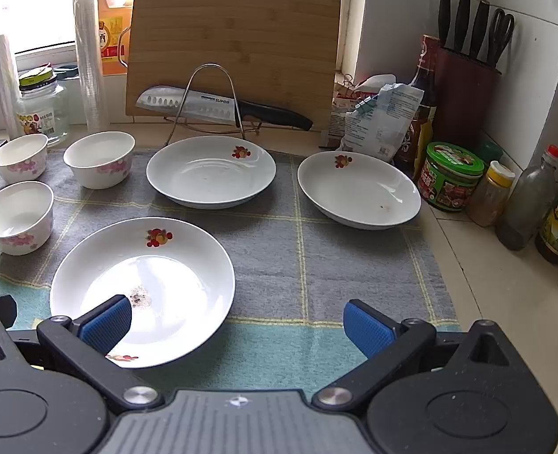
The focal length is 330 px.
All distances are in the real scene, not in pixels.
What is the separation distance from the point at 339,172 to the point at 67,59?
0.688 metres

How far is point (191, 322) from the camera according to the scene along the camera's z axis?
290mm

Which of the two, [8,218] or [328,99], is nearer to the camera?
[8,218]

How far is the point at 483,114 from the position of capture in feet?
1.636

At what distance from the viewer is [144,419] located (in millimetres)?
46

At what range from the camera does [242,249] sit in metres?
0.380

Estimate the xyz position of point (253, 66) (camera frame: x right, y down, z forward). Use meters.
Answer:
(-0.037, -0.263, 0.497)

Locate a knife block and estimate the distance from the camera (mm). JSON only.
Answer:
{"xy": [467, 97], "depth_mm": 485}

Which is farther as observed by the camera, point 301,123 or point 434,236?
point 301,123

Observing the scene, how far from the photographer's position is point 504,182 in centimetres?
42.3

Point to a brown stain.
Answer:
(138, 300)

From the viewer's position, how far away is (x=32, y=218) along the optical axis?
35.1cm

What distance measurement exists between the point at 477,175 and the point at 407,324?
17.94 inches

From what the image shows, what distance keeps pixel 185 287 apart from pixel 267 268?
9.3 centimetres

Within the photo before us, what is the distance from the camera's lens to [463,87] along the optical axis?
1.566 ft

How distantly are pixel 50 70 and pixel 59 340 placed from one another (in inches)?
25.34

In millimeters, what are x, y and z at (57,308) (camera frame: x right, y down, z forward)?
(-204, 77, 251)

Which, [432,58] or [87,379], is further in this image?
[432,58]

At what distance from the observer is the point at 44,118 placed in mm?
486

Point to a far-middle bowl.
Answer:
(100, 158)
